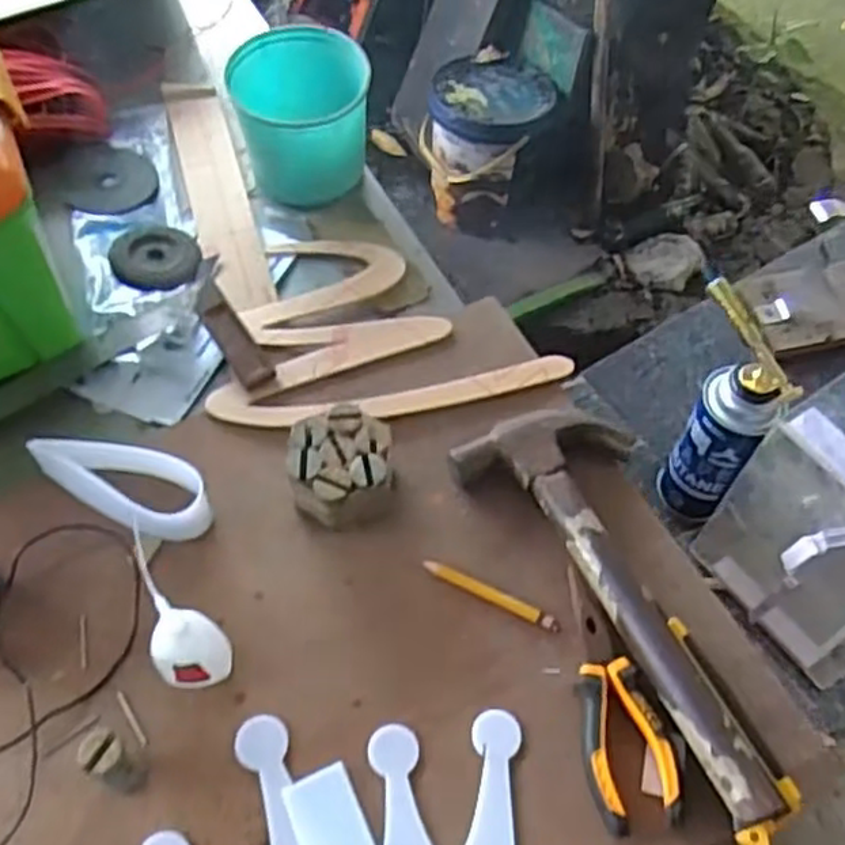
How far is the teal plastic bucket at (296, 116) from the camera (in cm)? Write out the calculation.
Opposite edges: (296, 25), (296, 207)
True size parallel to the image plane ≈ 16.7 cm
Size in pixels = 207 - 25 = 182 px
Focal length ≈ 860 px
Distance = focal length · true size / size in pixels = 860 · 16.7 / 182 = 78.9 cm
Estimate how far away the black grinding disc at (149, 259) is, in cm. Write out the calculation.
Opposite edges: (107, 259), (202, 259)
True size parallel to the image plane ≈ 8.3 cm
Size in pixels = 202 - 107 = 95 px
Distance = focal length · true size / size in pixels = 860 · 8.3 / 95 = 75.1 cm
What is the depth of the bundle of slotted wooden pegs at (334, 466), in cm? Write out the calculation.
Opposite edges: (341, 404), (341, 527)
True size parallel to the image plane ≈ 8.7 cm
Size in pixels = 527 - 404 = 123 px
Distance = focal length · true size / size in pixels = 860 · 8.7 / 123 = 60.8 cm
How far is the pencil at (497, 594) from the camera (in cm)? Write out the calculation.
Opposite edges: (422, 562), (558, 627)
True size parallel to the image plane ≈ 10.1 cm
Size in pixels = √((558 - 422)² + (627 - 562)²) = 151 px
Distance = focal length · true size / size in pixels = 860 · 10.1 / 151 = 57.5 cm
